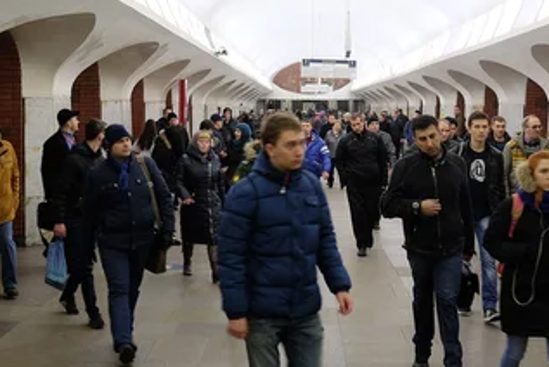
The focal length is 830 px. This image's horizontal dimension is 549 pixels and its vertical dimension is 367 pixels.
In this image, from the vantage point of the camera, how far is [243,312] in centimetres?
347

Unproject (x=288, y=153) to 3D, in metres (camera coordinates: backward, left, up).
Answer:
(-3.47, -0.06, 0.13)

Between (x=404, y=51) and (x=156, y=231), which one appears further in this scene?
(x=404, y=51)

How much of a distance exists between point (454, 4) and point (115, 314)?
17.6 meters

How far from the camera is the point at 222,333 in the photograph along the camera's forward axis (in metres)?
6.30

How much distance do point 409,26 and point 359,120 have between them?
69.3 ft

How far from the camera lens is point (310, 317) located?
143 inches

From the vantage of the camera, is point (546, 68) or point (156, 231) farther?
point (546, 68)

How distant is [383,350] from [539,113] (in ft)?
48.2

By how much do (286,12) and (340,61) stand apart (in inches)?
147

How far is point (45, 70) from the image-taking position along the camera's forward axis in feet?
33.8

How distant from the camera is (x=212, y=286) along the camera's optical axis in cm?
805

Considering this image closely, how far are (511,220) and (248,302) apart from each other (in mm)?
1505

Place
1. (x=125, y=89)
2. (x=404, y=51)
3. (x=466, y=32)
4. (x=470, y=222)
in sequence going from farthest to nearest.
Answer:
1. (x=404, y=51)
2. (x=466, y=32)
3. (x=125, y=89)
4. (x=470, y=222)

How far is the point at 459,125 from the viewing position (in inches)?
455

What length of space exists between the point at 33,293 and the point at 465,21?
16546mm

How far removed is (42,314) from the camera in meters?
6.83

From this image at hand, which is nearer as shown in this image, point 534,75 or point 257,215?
point 257,215

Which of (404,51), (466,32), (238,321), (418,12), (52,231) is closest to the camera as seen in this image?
(238,321)

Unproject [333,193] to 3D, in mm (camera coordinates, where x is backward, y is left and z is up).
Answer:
(-18249, -1279, -202)

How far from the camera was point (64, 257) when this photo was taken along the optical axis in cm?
730

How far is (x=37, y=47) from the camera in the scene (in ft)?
32.9

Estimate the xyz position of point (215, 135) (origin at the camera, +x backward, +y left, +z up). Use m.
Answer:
(-12.07, 0.86, 0.69)
